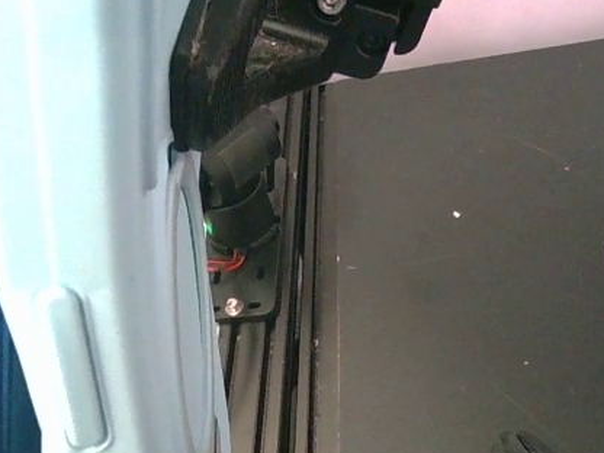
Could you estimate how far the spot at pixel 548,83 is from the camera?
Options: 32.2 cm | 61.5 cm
61.5 cm
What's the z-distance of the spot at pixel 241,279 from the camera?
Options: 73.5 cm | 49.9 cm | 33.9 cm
49.9 cm
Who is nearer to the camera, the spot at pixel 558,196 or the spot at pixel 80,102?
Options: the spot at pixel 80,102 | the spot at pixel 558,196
the spot at pixel 80,102
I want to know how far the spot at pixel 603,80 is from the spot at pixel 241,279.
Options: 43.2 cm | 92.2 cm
43.2 cm
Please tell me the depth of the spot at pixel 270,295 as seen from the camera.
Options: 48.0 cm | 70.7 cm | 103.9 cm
48.0 cm
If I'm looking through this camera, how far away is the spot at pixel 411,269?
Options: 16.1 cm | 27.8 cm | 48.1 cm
48.1 cm
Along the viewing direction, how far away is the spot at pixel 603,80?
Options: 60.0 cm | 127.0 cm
60.0 cm
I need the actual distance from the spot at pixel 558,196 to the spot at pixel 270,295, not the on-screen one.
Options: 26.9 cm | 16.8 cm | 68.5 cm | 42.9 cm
26.9 cm
